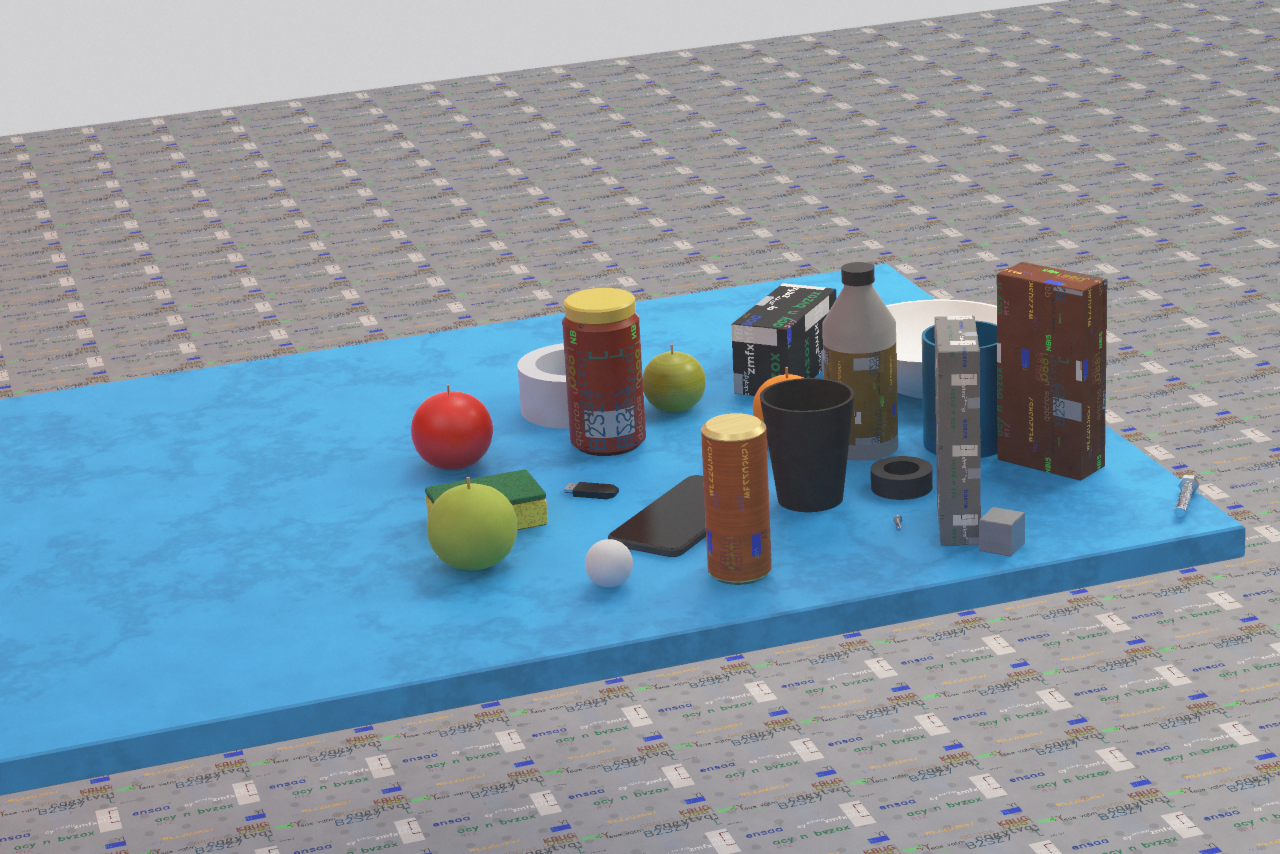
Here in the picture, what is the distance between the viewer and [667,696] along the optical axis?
11.394 feet

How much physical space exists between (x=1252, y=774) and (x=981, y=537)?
1182mm

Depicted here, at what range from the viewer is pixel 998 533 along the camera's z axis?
2.157m

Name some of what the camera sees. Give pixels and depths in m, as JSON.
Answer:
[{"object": "box", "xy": [780, 336], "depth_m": 2.498}, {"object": "phone", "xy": [668, 521], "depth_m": 2.244}]

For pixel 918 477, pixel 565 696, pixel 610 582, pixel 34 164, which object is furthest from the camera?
pixel 34 164

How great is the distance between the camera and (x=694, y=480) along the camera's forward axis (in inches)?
91.57

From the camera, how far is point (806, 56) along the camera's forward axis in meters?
6.741

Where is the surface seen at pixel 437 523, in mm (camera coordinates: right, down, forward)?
(-169, 80, 2163)

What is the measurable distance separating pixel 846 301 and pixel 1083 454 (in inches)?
9.88

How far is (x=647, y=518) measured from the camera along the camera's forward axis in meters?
2.253

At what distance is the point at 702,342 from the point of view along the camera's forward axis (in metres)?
2.686

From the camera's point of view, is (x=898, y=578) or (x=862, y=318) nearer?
(x=898, y=578)

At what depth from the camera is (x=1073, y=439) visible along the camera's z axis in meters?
2.288

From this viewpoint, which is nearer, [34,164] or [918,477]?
[918,477]

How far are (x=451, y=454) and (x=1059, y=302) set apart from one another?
0.565 m

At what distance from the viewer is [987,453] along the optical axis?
2360 millimetres

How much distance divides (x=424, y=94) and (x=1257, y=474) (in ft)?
10.133

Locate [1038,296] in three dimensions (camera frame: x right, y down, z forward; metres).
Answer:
(0.348, -0.114, 2.265)
